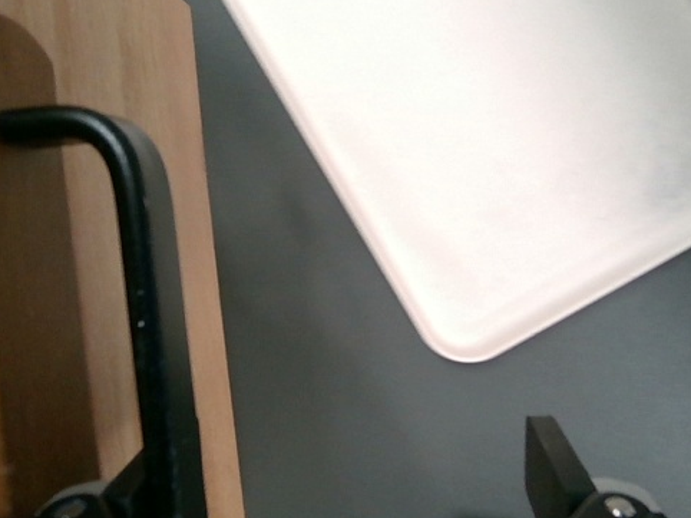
The handle at pixel (x=145, y=309) and point (x=164, y=405) are 2.0cm apart.
Relative to the camera, point (x=367, y=306) sits at a depth of 39.3cm.
Between point (x=367, y=306) and point (x=62, y=208), the distance is 26.5cm.
